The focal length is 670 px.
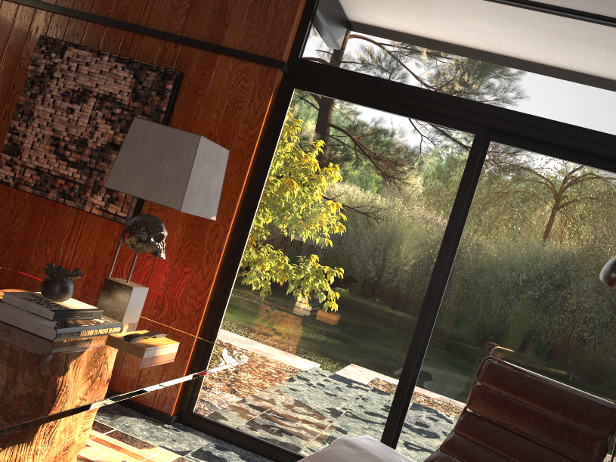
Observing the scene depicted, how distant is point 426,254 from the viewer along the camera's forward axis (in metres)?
3.32

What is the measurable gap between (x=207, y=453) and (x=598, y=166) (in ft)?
7.66

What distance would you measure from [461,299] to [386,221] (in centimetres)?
54

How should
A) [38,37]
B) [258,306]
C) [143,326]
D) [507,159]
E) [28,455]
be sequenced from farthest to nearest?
[38,37]
[258,306]
[507,159]
[143,326]
[28,455]

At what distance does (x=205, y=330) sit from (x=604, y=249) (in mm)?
2045

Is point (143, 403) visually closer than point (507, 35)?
No

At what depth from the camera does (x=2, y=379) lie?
1517mm

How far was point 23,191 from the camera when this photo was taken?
385cm

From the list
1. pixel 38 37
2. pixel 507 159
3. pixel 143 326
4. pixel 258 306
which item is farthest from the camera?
pixel 38 37

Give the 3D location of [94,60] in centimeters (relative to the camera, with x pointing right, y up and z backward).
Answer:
(-117, 94, -372)

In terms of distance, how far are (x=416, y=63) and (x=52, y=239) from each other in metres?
2.20

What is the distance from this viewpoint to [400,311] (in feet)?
10.9

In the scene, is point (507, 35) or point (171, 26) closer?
point (507, 35)

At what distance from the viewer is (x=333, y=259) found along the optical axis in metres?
3.44

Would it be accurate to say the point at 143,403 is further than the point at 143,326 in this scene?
Yes

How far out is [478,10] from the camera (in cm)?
336

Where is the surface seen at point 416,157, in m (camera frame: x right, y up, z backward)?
(0.55, 0.37, -3.37)

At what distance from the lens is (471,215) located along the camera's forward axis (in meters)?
3.32

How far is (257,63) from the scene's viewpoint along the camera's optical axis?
3.54 metres

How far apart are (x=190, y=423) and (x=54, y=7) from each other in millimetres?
2449

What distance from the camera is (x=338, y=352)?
3.39 m

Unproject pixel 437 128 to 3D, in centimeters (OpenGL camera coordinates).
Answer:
(65, 51, -336)

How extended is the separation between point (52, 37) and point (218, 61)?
1039mm
